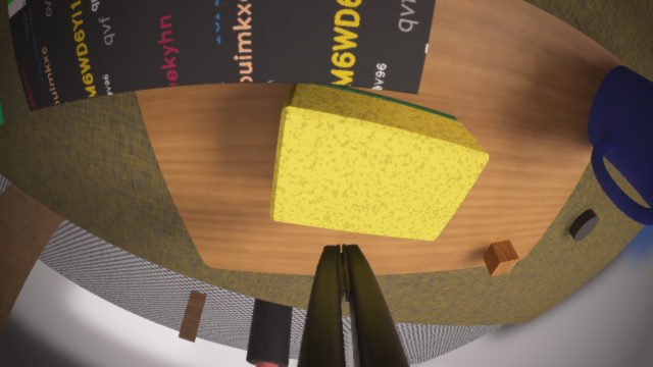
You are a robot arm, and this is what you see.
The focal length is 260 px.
**Question:** The sponge near (370, 163) is how far from the camera? No need to be exact.
**Answer:** 10 cm or so.

**Question:** What forward advance puts the fingertips level with the cap near (584, 224)? No need to be exact.
**Answer:** Something like 2 cm.

**Question:** Is the separation between the spot at (533, 31) and the tool tip below 8 cm? Return a boolean.
**Answer:** False

**Question:** Is the cap near (584, 224) positioned to the left or right of the gripper in this frame?
**Answer:** Right for the cap near (584, 224).

